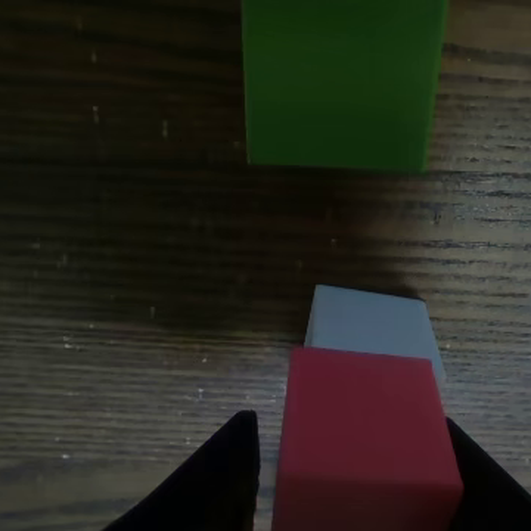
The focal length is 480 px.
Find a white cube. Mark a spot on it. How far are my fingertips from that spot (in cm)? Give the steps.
Where the fingertips would meet: at (337, 443), depth ~ 9.6 cm
White cube: at (375, 325), depth ~ 10.0 cm
Forward = object depth - fingertip depth = 10.0 - 9.6 = 0.4 cm
Right of the fingertips ~ 0.8 cm
Down from the fingertips ~ -2.3 cm
Distance = sqrt(forward**2 + right**2 + down**2) = sqrt(0.4**2 + 0.8**2 + (-2.3)**2) = 2.5 cm
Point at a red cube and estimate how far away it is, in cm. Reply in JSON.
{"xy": [362, 449], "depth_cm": 6.8}
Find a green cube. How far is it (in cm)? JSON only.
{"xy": [342, 80], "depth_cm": 6.2}
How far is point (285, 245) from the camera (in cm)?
10.4
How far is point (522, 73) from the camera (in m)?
0.088
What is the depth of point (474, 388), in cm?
12.5
